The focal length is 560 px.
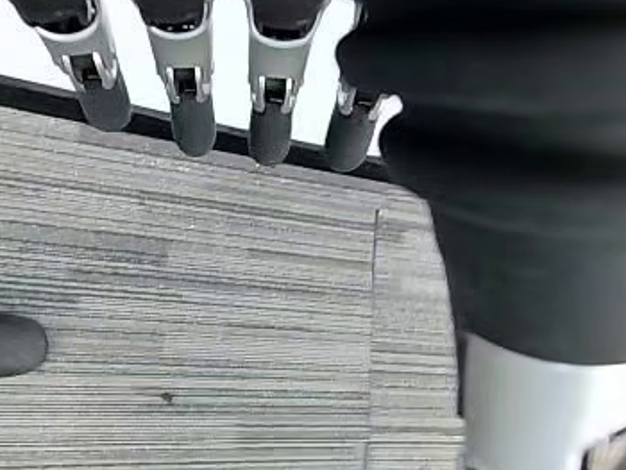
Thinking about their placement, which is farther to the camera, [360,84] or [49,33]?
[49,33]

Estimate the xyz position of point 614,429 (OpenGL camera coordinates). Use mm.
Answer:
(37, -25, -75)

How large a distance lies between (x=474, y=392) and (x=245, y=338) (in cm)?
53.2

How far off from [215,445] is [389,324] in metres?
0.250

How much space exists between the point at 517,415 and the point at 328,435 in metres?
0.581

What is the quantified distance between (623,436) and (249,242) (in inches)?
21.68

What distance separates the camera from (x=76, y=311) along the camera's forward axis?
0.523m

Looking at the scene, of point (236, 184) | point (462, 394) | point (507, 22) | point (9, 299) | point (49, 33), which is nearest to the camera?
point (507, 22)

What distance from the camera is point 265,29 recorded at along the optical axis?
13.3 cm

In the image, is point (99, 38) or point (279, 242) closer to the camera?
point (99, 38)

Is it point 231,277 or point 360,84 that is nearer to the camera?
point 360,84

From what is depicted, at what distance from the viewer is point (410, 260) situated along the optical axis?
2.309ft

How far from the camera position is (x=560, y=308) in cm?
6.7

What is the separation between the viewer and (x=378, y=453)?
0.646 metres

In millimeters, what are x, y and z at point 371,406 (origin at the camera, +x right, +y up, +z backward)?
(66, -200, -651)

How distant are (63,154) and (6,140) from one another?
54 millimetres

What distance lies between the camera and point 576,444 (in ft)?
0.247

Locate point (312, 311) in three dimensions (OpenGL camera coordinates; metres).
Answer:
(-0.002, -0.088, -0.635)

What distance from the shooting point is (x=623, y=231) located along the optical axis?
2.36 inches

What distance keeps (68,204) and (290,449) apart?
1.156 feet

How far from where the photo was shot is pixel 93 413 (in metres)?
0.514

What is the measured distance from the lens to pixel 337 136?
0.164m

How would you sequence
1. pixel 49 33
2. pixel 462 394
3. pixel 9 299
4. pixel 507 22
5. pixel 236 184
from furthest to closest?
1. pixel 236 184
2. pixel 9 299
3. pixel 49 33
4. pixel 462 394
5. pixel 507 22
